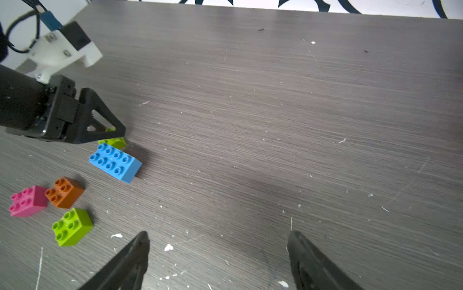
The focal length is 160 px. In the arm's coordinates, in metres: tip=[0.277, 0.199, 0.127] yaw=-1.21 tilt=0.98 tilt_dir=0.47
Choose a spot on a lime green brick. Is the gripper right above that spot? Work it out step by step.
Lime green brick: at (74, 225)
Spot straight below the gripper: (240, 241)
Offset right in the image ~ -0.211 m
Offset up in the image ~ 0.015 m
Image right, in the arm's axes = (cos(yaw), sin(yaw)) = (cos(-1.21), sin(-1.21)) = (0.353, -0.936)
Image up, in the arm's axes = (-sin(yaw), cos(yaw)) = (0.936, 0.353)
Move = offset right * image right + offset up * image up = -0.211 * (0.353, -0.936) + 0.015 * (0.936, 0.353) = (-0.060, 0.203) m
Target = tip + move = (0.277, 0.199) + (-0.060, 0.203) = (0.217, 0.402) m
Distance to move = sqrt((-0.060)**2 + 0.203**2) = 0.212 m
Lined up (within 0.02 m)? 0.212 >= 0.02, so no
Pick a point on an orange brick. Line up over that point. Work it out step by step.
Orange brick: at (66, 190)
Spot straight below the gripper: (240, 241)
Offset right in the image ~ -0.247 m
Offset up in the image ~ 0.058 m
Image right, in the arm's axes = (cos(yaw), sin(yaw)) = (cos(-1.21), sin(-1.21)) = (0.353, -0.936)
Image up, in the arm's axes = (-sin(yaw), cos(yaw)) = (0.936, 0.353)
Move = offset right * image right + offset up * image up = -0.247 * (0.353, -0.936) + 0.058 * (0.936, 0.353) = (-0.033, 0.252) m
Target = tip + move = (0.277, 0.199) + (-0.033, 0.252) = (0.244, 0.451) m
Distance to move = sqrt((-0.033)**2 + 0.252**2) = 0.254 m
Already lined up (within 0.02 m)? 0.254 >= 0.02, so no
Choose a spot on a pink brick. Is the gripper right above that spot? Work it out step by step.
Pink brick: at (36, 201)
Spot straight below the gripper: (240, 241)
Offset right in the image ~ -0.300 m
Offset up in the image ~ 0.045 m
Image right, in the arm's axes = (cos(yaw), sin(yaw)) = (cos(-1.21), sin(-1.21)) = (0.353, -0.936)
Image up, in the arm's axes = (-sin(yaw), cos(yaw)) = (0.936, 0.353)
Move = offset right * image right + offset up * image up = -0.300 * (0.353, -0.936) + 0.045 * (0.936, 0.353) = (-0.064, 0.297) m
Target = tip + move = (0.277, 0.199) + (-0.064, 0.297) = (0.213, 0.496) m
Distance to move = sqrt((-0.064)**2 + 0.297**2) = 0.304 m
Lined up (within 0.02 m)? 0.304 >= 0.02, so no
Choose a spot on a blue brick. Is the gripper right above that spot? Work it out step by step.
Blue brick: at (110, 159)
Spot straight below the gripper: (240, 241)
Offset right in the image ~ -0.174 m
Offset up in the image ~ 0.091 m
Image right, in the arm's axes = (cos(yaw), sin(yaw)) = (cos(-1.21), sin(-1.21)) = (0.353, -0.936)
Image up, in the arm's axes = (-sin(yaw), cos(yaw)) = (0.936, 0.353)
Move = offset right * image right + offset up * image up = -0.174 * (0.353, -0.936) + 0.091 * (0.936, 0.353) = (0.024, 0.195) m
Target = tip + move = (0.277, 0.199) + (0.024, 0.195) = (0.301, 0.394) m
Distance to move = sqrt(0.024**2 + 0.195**2) = 0.196 m
Lined up (within 0.02 m)? 0.196 >= 0.02, so no
